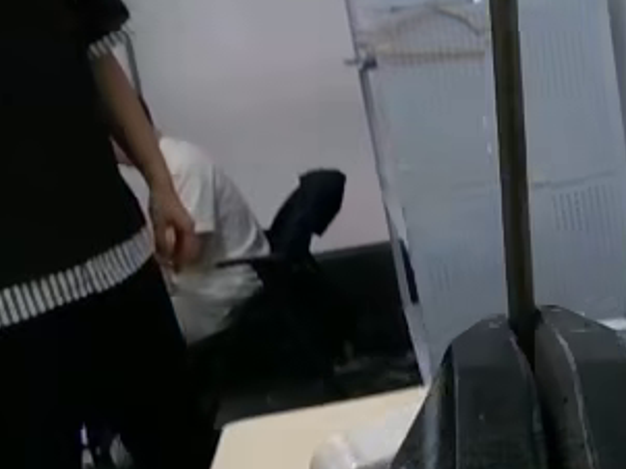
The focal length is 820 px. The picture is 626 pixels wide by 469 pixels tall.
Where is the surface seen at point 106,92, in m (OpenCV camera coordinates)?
(-0.276, -0.193, 1.174)

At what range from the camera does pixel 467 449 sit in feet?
0.22

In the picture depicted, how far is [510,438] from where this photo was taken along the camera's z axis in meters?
0.07

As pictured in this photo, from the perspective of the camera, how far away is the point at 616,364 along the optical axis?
0.07 meters

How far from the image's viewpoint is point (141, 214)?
3.807 feet

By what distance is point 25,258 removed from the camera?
3.406 ft

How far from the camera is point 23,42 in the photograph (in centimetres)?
103.0

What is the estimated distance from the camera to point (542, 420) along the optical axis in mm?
75

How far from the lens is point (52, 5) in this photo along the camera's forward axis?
106.3cm

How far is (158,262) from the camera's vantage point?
1.19 metres
